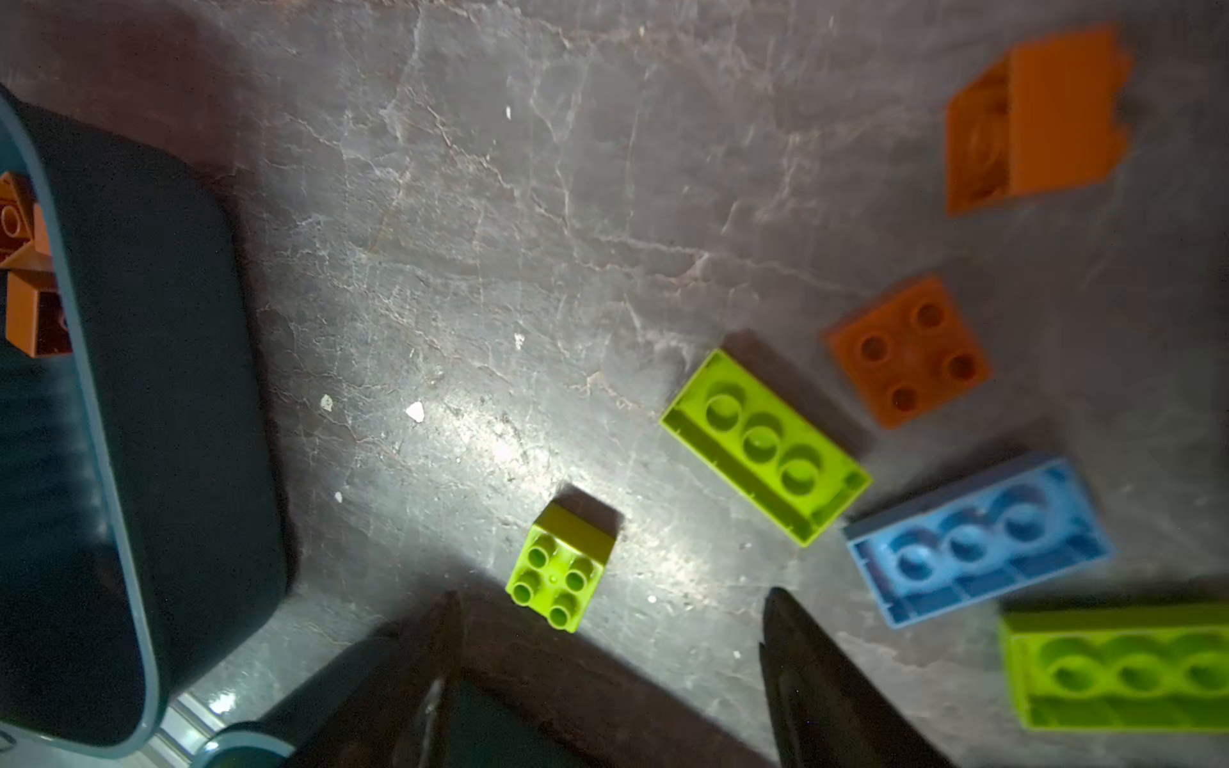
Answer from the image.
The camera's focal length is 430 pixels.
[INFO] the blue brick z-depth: 13.7 cm.
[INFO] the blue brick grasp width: 3.6 cm.
